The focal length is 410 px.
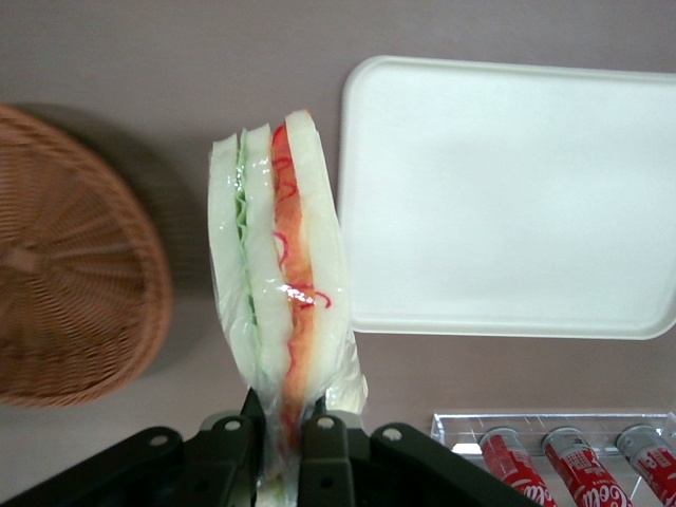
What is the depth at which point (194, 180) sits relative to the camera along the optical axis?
0.379m

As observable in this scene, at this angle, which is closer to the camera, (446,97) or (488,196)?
(446,97)

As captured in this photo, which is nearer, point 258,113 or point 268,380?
point 268,380

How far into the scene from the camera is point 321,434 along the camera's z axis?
4.38 inches

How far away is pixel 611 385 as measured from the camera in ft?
1.618

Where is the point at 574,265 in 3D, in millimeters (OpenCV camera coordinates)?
(243, 7, 424)

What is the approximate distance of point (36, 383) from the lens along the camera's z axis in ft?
1.366

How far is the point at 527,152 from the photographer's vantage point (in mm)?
376

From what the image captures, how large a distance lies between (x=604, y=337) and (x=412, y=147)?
1.038 feet

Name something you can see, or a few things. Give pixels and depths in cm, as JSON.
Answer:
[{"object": "basket", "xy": [62, 264], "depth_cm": 39.1}, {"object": "sandwich", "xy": [283, 285], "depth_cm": 15.0}, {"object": "tray", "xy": [508, 202], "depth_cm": 39.4}]

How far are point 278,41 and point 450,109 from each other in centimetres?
15.7

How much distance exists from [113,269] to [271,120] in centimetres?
21.1

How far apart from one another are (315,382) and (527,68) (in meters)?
0.334

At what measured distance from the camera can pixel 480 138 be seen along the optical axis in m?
0.370

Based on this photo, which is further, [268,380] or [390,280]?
[390,280]

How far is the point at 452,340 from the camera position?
461 millimetres

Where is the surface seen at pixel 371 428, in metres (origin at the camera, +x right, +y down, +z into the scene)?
(0.038, 0.211, 0.511)

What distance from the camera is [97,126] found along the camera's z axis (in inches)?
14.08
